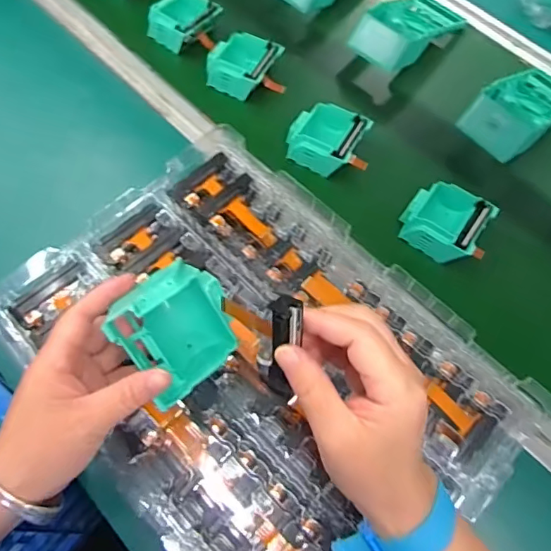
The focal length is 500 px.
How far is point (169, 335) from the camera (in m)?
0.324
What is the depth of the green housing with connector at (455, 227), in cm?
54.5
